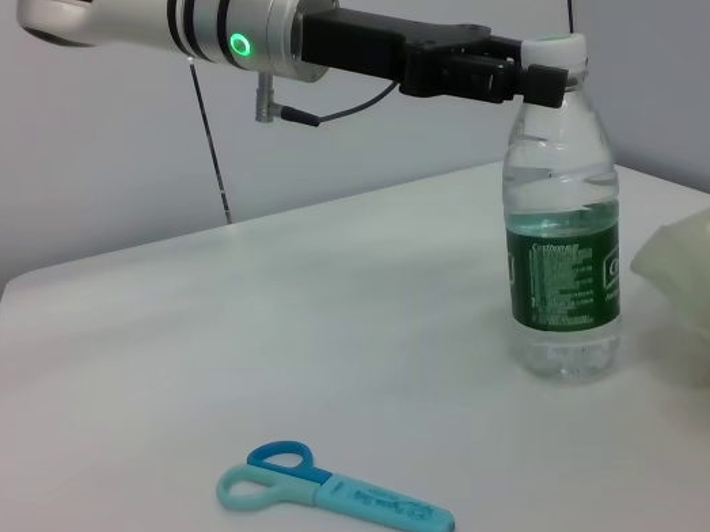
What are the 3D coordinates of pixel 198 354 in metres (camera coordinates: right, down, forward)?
(-0.105, 0.060, 0.561)

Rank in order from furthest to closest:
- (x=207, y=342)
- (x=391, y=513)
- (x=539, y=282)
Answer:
(x=207, y=342)
(x=539, y=282)
(x=391, y=513)

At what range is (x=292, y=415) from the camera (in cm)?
46.5

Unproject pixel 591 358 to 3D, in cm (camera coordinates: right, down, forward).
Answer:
(12.4, 4.9, 42.9)

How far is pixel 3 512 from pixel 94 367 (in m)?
0.155

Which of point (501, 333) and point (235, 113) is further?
point (235, 113)

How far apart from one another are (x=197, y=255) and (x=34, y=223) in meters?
0.176

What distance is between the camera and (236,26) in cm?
44.5

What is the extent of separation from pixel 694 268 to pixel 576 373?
4.13 inches

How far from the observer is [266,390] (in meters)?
0.497

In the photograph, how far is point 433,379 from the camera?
18.75 inches

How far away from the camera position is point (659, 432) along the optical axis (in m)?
0.392

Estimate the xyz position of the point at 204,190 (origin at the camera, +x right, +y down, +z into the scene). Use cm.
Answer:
(-15.3, -7.7, 84.7)

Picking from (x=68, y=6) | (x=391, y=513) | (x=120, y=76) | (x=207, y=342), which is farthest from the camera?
(x=120, y=76)

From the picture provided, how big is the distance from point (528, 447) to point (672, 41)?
18.75 inches

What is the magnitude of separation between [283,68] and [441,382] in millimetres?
197

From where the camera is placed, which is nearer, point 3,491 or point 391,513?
point 391,513

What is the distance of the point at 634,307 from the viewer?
20.50 inches

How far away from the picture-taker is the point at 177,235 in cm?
85.8

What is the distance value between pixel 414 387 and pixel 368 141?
447mm

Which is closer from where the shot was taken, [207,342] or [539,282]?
[539,282]

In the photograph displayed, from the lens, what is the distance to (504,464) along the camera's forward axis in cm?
38.9

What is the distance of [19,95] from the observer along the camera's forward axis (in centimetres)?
77.6
